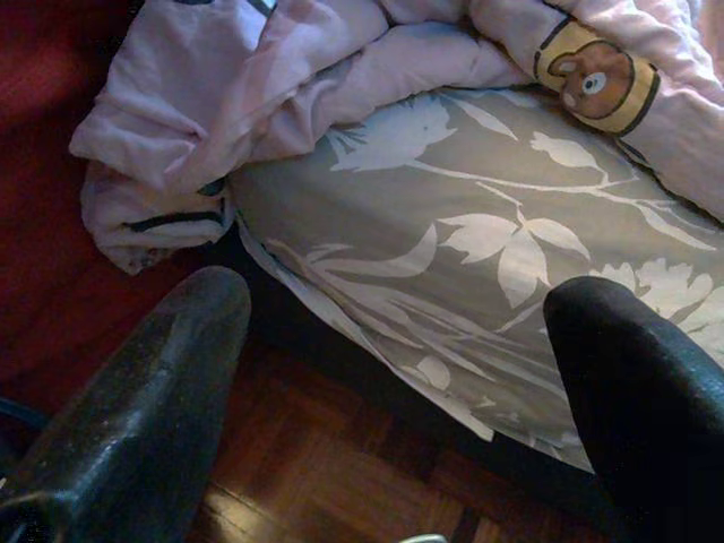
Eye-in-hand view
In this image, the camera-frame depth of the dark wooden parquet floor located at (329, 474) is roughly 59 centimetres.
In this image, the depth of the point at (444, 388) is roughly 42 centimetres.
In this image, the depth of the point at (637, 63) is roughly 26 centimetres.
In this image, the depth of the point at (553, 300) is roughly 10 centimetres.
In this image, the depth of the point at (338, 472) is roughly 59 centimetres.
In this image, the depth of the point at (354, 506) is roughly 58 centimetres.
